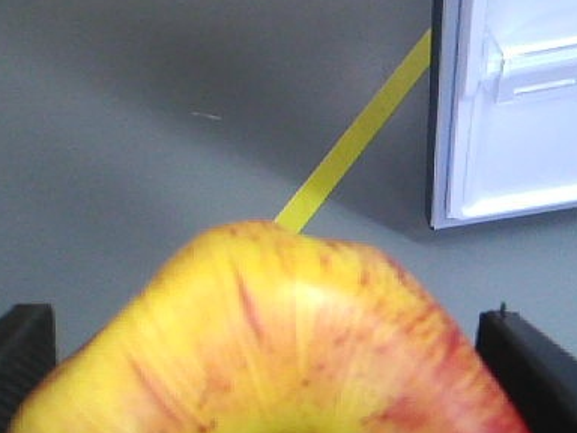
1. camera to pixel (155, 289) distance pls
9.7 centimeters.
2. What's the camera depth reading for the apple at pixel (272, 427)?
9.1 centimeters.
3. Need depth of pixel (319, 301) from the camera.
9.2 centimeters.
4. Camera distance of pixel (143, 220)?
139.3 centimeters.
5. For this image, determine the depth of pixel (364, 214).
133.5 centimeters.
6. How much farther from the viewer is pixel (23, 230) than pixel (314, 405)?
132.2 centimeters.
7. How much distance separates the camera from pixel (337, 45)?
161.0 centimeters.
